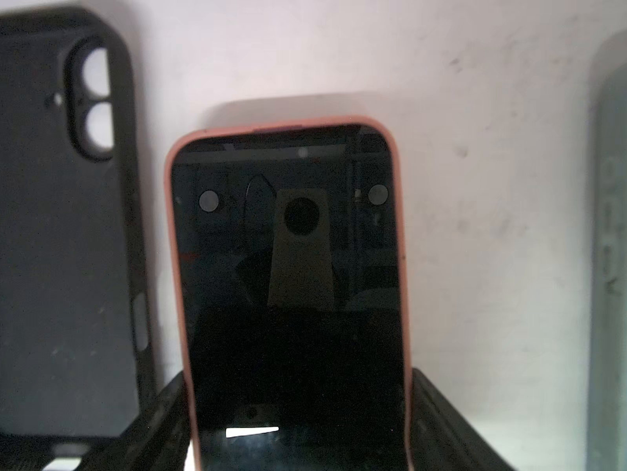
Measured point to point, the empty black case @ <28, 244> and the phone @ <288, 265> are 89 mm apart.
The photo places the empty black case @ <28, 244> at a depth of 84 mm.
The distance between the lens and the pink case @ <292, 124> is 73 mm.
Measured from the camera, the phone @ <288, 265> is 78 mm away.
